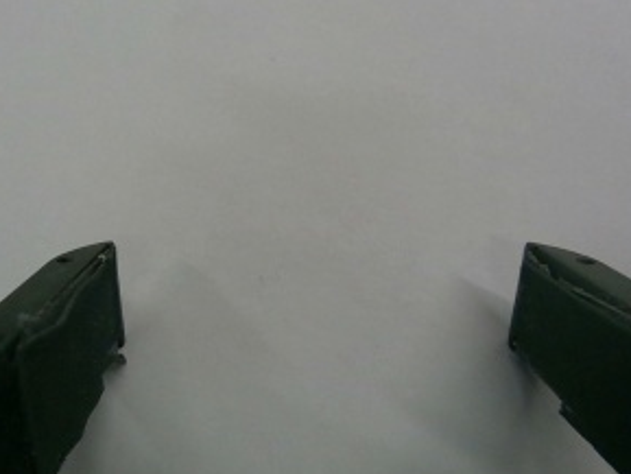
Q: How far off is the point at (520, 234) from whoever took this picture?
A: I'd say 12.0 centimetres.
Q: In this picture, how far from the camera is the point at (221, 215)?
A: The camera is 11.5 centimetres from the point at (221, 215).
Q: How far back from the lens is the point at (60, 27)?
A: 14.4 centimetres, roughly.
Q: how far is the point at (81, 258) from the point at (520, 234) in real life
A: ~9.9 centimetres
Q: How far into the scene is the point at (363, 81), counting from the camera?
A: Its depth is about 14.1 centimetres.
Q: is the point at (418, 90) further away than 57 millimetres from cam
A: yes
